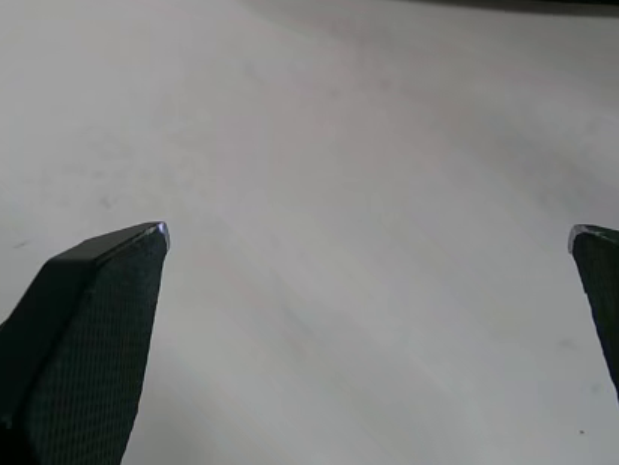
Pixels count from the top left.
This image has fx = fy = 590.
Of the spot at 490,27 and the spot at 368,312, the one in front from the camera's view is the spot at 368,312.
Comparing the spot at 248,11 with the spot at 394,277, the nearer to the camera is the spot at 394,277.
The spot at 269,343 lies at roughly 18.1 centimeters from the camera.
